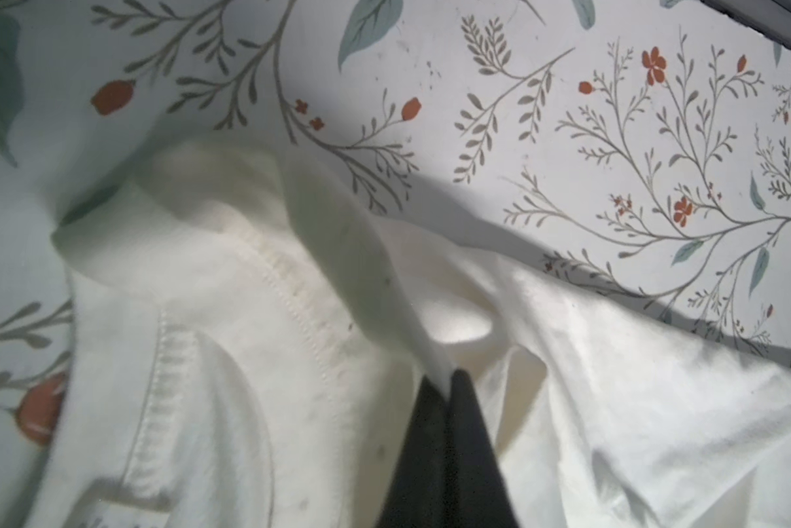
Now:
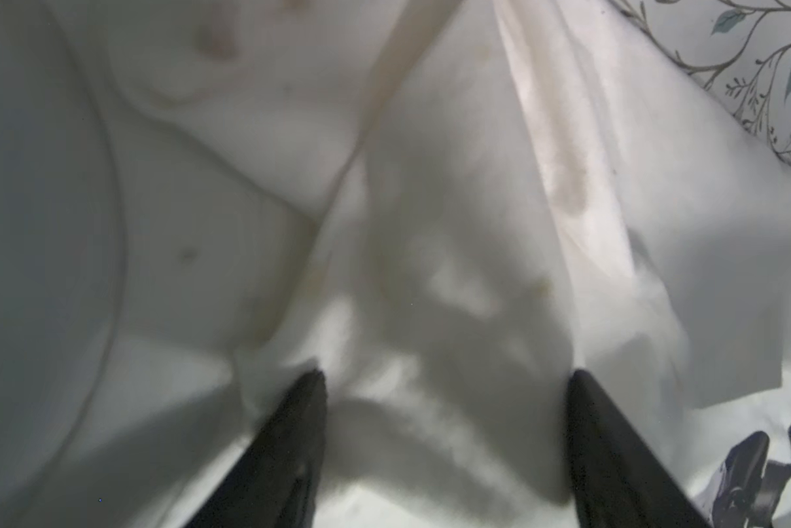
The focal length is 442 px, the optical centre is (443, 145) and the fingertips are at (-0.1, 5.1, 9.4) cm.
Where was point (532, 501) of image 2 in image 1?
out of view
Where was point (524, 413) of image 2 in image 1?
out of view
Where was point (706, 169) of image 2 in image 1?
[668, 384]
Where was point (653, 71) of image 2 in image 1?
[616, 326]
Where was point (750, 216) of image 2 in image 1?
[715, 411]
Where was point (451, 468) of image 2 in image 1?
out of view
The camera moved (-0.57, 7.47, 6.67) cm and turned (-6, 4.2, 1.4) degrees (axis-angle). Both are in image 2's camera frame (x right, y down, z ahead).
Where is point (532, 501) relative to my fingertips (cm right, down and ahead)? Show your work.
In image 1: out of view, so can't triangulate
Estimated depth ≈ 9.1 cm
Right of the camera ≈ 1.8 cm
Down from the camera ≈ 6.9 cm
Offset = (right, down, depth) − fingertips = (1.8, 6.9, 9.1) − (-0.1, 5.1, 9.4) = (1.9, 1.8, -0.3) cm
Between the fingers? maybe
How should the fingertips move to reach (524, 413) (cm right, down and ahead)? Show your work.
In image 1: out of view, so can't triangulate
Estimated depth ≈ 9.2 cm
Right of the camera ≈ 1.7 cm
Down from the camera ≈ 5.2 cm
Offset = (right, down, depth) − fingertips = (1.7, 5.2, 9.2) − (-0.1, 5.1, 9.4) = (1.8, 0.1, -0.2) cm
Between the fingers? yes
